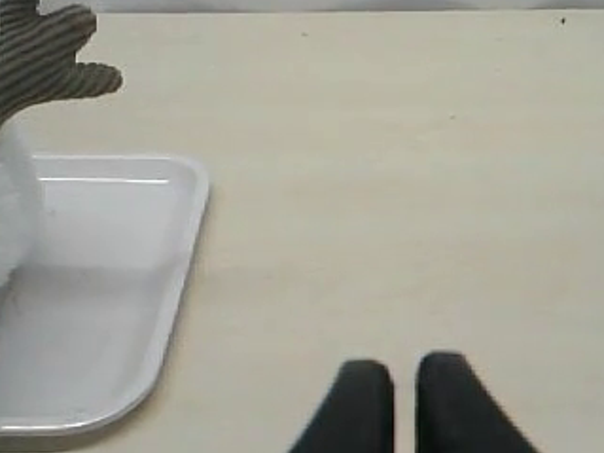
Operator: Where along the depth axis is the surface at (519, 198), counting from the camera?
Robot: 19.2 inches.
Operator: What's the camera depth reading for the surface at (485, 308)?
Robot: 16.4 inches.
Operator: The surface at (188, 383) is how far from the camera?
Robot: 15.2 inches.
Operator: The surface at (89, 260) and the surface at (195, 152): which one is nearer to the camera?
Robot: The surface at (89, 260).
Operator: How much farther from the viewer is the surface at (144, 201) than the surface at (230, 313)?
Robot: 3.0 inches.
